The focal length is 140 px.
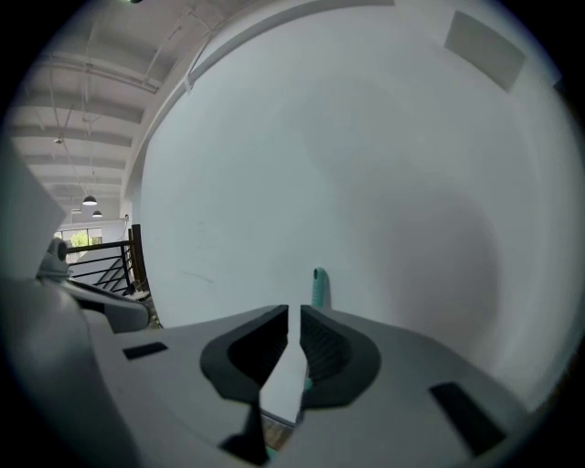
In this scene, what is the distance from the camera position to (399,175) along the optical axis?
19.6 cm

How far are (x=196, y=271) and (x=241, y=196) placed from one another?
1.216 feet

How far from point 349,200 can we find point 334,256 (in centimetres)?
10.7

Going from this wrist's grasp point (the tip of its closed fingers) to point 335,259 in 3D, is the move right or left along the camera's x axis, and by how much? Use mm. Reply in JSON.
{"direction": "right", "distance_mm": 86}

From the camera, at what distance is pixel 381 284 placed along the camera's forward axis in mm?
218

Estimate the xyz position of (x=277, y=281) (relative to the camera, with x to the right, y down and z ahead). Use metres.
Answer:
(-0.036, 0.113, 0.309)

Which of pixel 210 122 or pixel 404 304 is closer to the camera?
pixel 404 304

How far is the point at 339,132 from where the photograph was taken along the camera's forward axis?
0.233 metres

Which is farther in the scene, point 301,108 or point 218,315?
point 218,315

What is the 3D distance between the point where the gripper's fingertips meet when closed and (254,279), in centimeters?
25.7

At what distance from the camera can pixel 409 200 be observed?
193 millimetres

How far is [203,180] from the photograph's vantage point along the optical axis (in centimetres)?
41.4

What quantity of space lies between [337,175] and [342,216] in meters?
0.077

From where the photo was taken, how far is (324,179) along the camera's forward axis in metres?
0.253

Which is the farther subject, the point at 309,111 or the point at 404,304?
the point at 309,111

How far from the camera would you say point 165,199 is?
58.4cm

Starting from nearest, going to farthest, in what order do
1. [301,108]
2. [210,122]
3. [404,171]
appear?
[404,171]
[301,108]
[210,122]

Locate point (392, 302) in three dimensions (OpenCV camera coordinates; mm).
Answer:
(185, 128, 209)

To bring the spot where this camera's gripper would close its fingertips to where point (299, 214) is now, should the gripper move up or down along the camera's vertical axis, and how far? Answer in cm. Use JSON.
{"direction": "up", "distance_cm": 9.2}

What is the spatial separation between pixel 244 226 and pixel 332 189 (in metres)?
0.228

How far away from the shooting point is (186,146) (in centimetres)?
47.7

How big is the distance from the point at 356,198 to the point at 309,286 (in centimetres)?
19.6

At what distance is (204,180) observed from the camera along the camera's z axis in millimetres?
412

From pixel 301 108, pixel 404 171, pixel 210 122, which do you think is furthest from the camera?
pixel 210 122

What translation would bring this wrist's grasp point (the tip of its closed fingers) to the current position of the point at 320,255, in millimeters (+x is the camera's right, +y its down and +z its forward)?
(60, -10, 158)

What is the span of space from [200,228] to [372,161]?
0.526 m

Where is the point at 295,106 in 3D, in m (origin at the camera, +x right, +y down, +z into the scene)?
(0.006, -0.308, 0.265)
